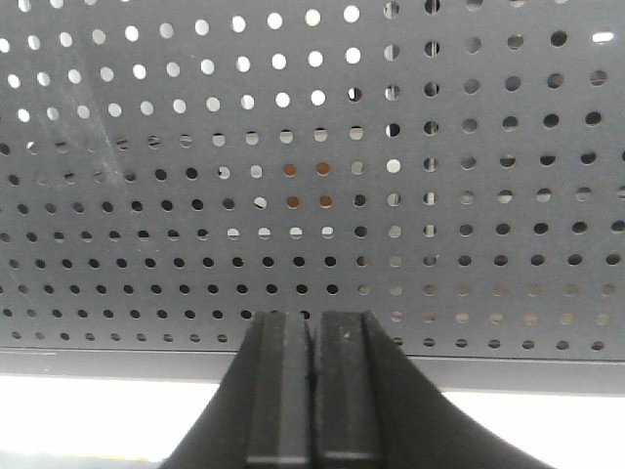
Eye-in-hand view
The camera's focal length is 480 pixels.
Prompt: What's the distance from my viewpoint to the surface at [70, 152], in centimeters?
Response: Approx. 22.0 cm.

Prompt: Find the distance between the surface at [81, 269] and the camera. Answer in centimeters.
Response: Approx. 24.9 cm.

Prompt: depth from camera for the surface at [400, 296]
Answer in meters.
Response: Approx. 0.220 m.

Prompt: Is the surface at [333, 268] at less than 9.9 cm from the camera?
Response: No.

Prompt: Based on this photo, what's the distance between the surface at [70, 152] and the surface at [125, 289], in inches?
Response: Approx. 3.0 in.

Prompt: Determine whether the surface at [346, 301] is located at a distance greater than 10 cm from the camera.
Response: Yes.

